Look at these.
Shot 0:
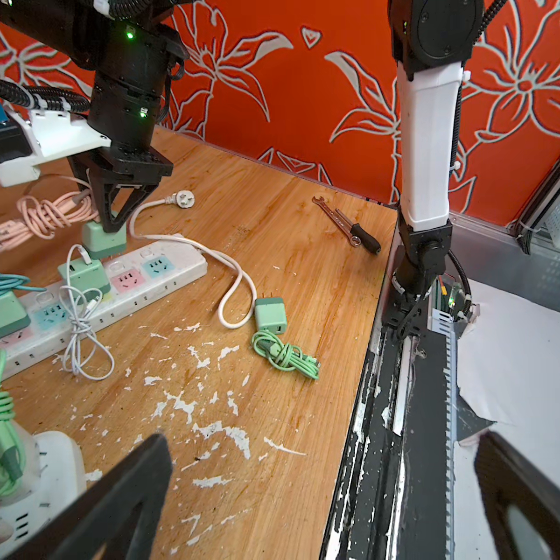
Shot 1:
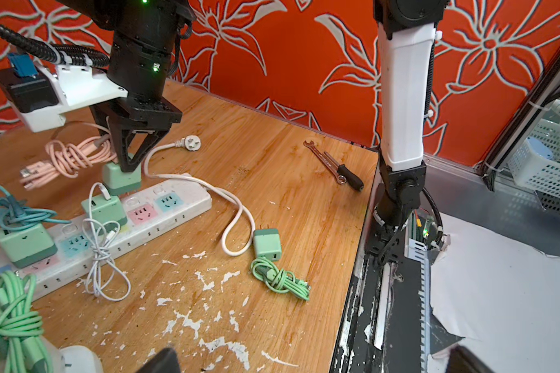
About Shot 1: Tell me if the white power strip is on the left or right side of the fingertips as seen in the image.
left
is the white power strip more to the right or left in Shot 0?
left
